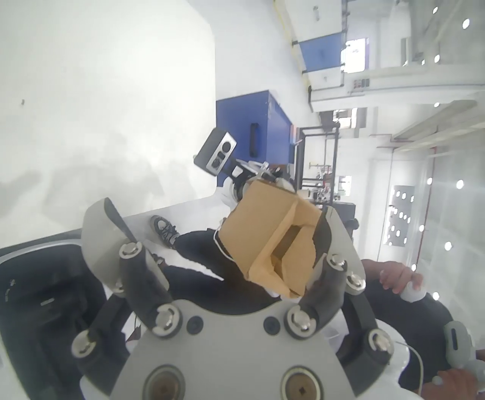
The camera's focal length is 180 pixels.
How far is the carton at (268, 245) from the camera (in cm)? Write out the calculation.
True size ≈ 8.3 cm
Opposite edges: (252, 282), (292, 192)
Apparent size = sqrt((292 - 252)^2 + (282 - 192)^2) = 98 px
Depth = focal length * true size / apparent size = 180 * 8.3 / 98 = 15.2 cm
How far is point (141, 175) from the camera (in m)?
0.433
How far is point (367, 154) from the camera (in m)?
6.049
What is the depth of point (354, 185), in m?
6.263
